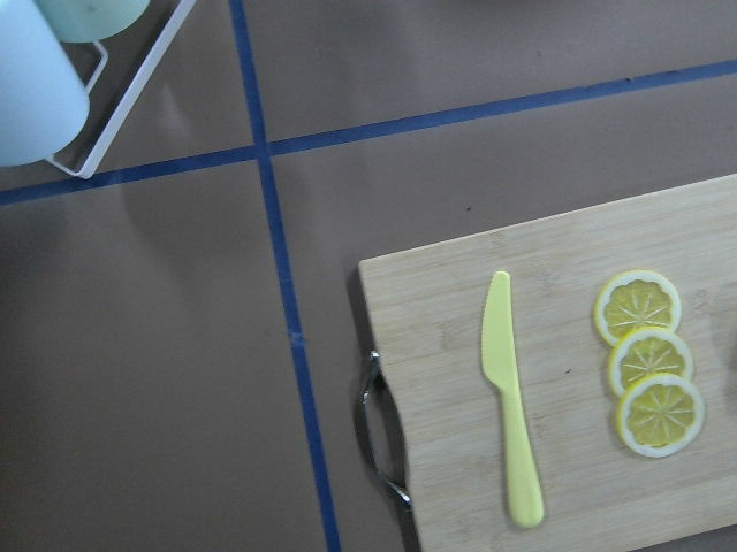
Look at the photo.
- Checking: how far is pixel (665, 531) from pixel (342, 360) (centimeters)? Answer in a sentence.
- The 3D distance between pixel (665, 531) and pixel (342, 360) comes to 26 centimeters.
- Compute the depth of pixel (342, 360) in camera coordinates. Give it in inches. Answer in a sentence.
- Seen from the camera, pixel (342, 360) lies at a depth of 15 inches.
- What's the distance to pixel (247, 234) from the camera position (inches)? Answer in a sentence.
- Seen from the camera, pixel (247, 234) lies at a depth of 15 inches.
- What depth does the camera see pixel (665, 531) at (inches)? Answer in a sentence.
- From the viewpoint of this photo, pixel (665, 531) is 15 inches away.
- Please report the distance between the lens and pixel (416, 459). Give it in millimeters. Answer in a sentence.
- In camera coordinates, pixel (416, 459) has a depth of 368 millimeters.
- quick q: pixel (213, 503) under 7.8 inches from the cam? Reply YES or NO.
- NO.
